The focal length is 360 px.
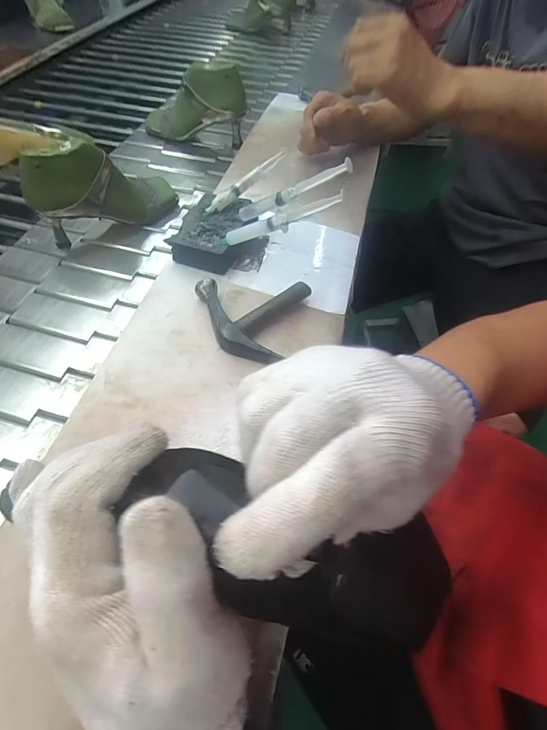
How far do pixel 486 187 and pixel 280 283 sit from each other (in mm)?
572

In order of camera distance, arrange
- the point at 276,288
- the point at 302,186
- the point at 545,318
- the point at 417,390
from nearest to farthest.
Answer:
the point at 417,390 < the point at 545,318 < the point at 302,186 < the point at 276,288

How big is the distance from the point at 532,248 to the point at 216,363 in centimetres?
70.0

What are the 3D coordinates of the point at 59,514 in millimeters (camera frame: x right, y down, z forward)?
(-84, 58, 133)

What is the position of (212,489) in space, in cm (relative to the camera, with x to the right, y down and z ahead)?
(-2.7, 5.5, 15.4)

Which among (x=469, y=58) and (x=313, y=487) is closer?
(x=313, y=487)

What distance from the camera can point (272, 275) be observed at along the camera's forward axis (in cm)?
49.1

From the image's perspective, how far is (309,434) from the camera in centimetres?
14.3

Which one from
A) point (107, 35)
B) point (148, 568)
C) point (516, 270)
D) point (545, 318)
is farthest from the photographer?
point (107, 35)

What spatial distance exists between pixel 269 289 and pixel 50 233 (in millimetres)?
409

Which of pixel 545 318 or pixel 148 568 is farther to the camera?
pixel 545 318

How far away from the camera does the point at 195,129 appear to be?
0.807 metres

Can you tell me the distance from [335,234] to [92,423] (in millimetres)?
428

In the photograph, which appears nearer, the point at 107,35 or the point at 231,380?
the point at 231,380

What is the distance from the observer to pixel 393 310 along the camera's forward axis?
129.9cm

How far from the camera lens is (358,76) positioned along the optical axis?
457mm

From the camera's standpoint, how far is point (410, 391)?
0.146m

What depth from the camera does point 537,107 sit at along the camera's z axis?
0.459 meters

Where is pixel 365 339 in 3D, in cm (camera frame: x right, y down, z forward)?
(34.3, -9.1, 139.1)

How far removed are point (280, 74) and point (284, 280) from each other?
999mm

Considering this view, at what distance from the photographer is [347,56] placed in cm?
45.4

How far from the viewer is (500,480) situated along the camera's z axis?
449 millimetres

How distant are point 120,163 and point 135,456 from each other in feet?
2.724
